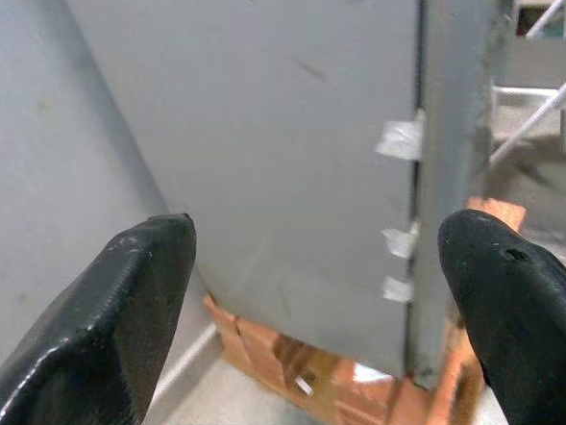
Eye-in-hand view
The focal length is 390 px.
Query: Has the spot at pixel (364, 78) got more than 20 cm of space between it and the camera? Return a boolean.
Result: True
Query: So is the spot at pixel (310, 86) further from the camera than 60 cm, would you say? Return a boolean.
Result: False
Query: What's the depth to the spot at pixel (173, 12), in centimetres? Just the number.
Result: 38.6
